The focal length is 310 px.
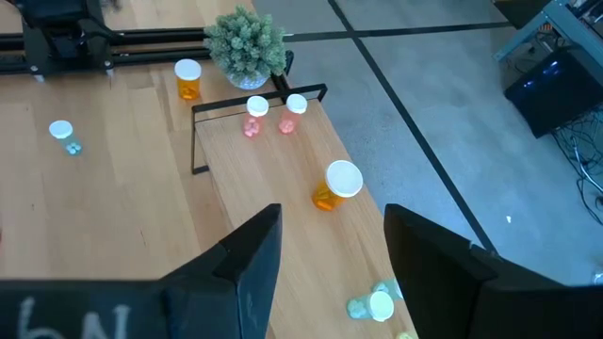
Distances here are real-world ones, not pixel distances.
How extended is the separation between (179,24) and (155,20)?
0.159 ft

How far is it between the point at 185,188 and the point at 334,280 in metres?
0.293

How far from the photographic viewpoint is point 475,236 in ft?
5.115

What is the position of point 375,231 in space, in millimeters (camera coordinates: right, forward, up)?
(101, 400, -84)

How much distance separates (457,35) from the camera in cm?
243.3

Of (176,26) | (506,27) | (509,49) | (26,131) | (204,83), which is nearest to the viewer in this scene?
(26,131)

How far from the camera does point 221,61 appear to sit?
538 millimetres

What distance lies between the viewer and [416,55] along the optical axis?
2.144 meters

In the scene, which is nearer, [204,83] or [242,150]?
[242,150]

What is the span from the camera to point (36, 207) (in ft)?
1.419

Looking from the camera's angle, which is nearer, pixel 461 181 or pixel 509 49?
pixel 461 181

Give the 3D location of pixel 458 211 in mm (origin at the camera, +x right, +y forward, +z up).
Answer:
(849, 1606, -233)

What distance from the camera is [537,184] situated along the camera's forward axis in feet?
6.157

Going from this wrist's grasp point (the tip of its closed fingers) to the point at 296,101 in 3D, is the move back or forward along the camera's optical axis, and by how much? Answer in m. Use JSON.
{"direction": "forward", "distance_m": 0.280}

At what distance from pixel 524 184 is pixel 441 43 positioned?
118.5 cm

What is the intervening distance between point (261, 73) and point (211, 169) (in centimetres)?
25.3

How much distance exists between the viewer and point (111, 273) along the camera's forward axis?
0.423 metres

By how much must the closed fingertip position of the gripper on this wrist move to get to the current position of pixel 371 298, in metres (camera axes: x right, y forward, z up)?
(0.063, 0.196, -0.113)

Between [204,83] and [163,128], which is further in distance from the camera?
[204,83]

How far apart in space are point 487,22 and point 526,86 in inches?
35.35

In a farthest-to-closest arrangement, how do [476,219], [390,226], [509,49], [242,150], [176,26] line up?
[509,49]
[476,219]
[176,26]
[242,150]
[390,226]

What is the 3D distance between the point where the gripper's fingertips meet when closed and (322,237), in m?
0.279

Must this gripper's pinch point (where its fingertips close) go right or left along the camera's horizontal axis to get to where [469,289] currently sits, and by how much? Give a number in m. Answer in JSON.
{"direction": "right", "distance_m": 0.023}

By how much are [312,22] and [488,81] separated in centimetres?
139.6

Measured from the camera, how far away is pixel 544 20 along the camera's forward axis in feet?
7.003

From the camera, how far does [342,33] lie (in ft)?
6.640

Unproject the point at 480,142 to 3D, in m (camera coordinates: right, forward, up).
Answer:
(1.148, 1.909, 0.158)
